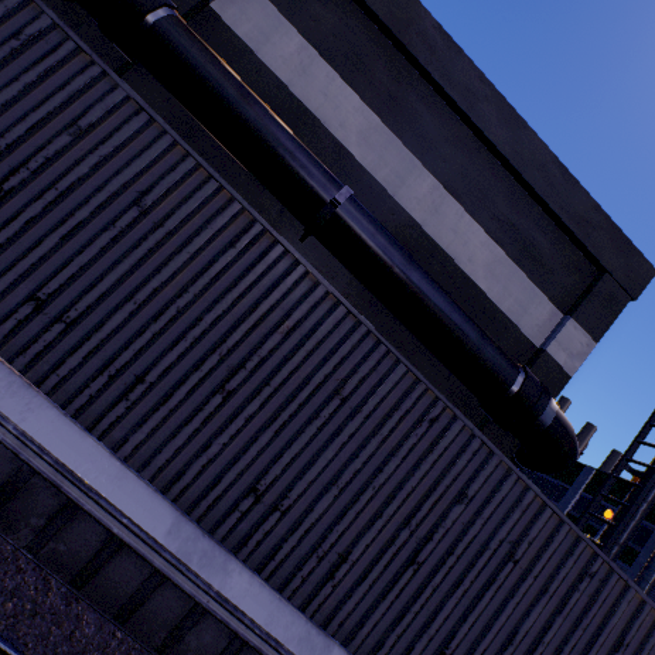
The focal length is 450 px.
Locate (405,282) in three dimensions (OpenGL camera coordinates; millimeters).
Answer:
(1393, 828, -7965)

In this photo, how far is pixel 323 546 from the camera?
14.3ft

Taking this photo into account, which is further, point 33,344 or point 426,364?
point 426,364

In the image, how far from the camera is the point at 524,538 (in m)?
4.79

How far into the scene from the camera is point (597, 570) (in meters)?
5.00

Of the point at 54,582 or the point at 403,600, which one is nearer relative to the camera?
the point at 403,600

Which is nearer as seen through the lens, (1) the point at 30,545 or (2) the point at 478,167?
(1) the point at 30,545

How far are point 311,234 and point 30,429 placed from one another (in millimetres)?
5448

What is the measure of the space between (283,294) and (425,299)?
4.33 metres

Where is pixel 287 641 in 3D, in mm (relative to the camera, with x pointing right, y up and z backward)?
(-338, -2730, -4127)

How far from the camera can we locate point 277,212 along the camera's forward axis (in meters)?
9.01

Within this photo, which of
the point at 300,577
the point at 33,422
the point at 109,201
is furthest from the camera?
the point at 300,577

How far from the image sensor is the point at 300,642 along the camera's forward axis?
4.18 meters

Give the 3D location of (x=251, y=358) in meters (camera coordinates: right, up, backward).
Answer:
(-0.70, -0.27, -4.22)

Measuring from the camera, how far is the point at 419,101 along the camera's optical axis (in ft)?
31.6

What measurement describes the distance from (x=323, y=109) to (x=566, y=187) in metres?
5.78

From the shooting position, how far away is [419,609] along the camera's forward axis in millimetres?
4553

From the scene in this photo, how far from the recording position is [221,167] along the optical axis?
8.78 m

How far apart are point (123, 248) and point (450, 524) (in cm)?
409

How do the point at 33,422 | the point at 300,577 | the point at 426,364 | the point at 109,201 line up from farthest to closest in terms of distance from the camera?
the point at 426,364, the point at 300,577, the point at 109,201, the point at 33,422

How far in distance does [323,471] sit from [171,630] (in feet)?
5.87

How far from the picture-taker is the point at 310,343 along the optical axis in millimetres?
4332

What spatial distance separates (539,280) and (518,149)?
9.84ft
